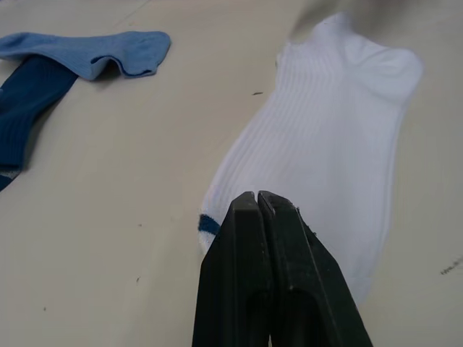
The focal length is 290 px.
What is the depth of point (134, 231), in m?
0.147
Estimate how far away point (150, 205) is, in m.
0.156
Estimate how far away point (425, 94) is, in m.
0.179
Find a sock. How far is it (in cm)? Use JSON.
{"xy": [299, 135], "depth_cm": 16.3}
